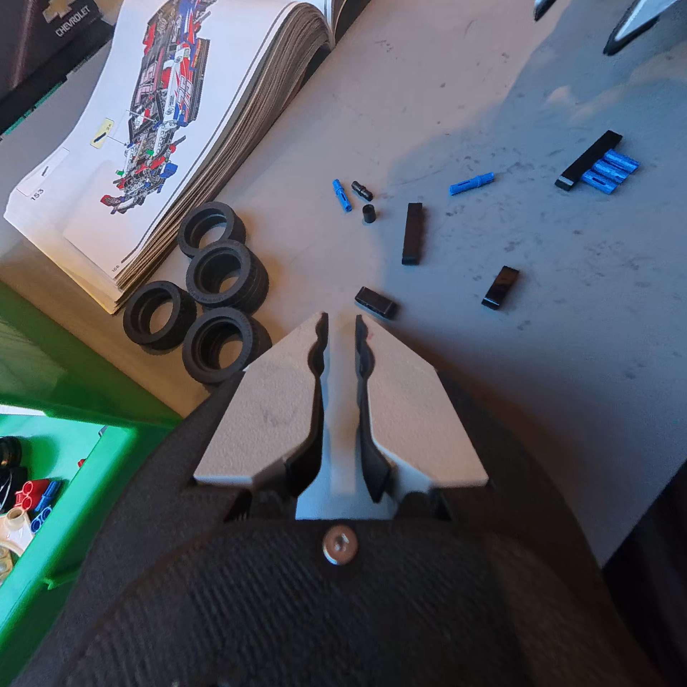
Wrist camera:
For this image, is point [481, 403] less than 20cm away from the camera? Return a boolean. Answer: True
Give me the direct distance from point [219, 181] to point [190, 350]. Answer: 13.4cm.
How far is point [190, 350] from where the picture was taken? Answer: 15.3cm.
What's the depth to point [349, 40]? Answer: 22.9cm.
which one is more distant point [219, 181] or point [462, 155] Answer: Point [219, 181].
